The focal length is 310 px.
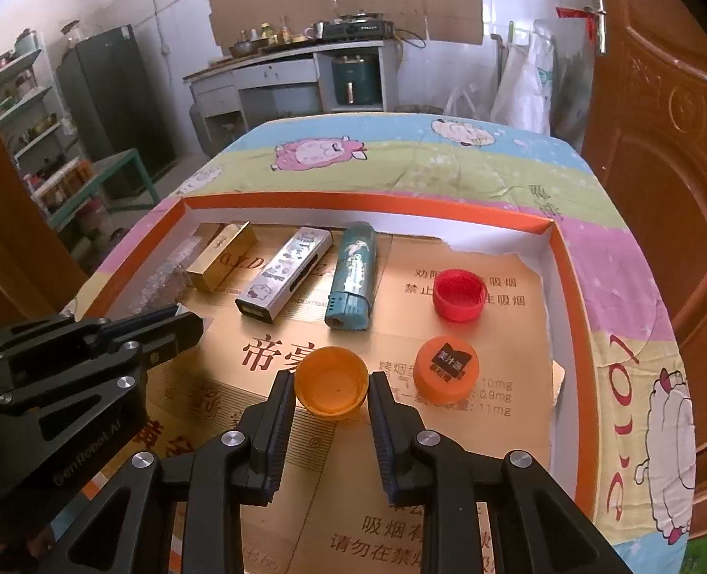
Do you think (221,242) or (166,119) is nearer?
(221,242)

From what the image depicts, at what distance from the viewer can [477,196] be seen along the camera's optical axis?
25.2 cm

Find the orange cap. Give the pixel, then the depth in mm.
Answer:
(332,380), 123 mm

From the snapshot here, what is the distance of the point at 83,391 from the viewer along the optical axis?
0.073 meters

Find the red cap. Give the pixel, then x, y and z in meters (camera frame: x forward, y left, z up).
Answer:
(460, 295), at (0.165, -0.060, -0.004)

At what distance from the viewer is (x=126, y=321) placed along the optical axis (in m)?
0.120

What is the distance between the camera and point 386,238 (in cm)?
21.2

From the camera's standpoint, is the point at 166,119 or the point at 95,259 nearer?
the point at 95,259

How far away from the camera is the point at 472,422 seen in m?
0.121

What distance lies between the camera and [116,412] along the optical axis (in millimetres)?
70

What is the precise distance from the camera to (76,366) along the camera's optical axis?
0.076 m

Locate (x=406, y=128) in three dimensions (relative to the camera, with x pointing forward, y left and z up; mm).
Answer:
(379, -75, 218)

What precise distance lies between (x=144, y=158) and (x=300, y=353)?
2783mm

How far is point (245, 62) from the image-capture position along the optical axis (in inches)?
48.19

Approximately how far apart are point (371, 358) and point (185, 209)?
0.709 ft

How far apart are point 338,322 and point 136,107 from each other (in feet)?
9.241

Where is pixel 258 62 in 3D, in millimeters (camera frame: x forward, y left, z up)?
(1251, 480, 1208)

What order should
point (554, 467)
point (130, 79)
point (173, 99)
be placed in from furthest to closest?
point (173, 99)
point (130, 79)
point (554, 467)

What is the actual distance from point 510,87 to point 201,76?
163.2cm
